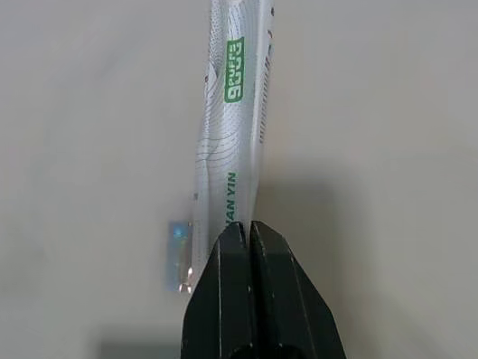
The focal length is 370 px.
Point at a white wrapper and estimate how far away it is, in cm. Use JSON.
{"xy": [229, 146], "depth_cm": 11.7}
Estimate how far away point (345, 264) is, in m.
0.11
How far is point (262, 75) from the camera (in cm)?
11.6
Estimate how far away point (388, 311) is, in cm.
10.3
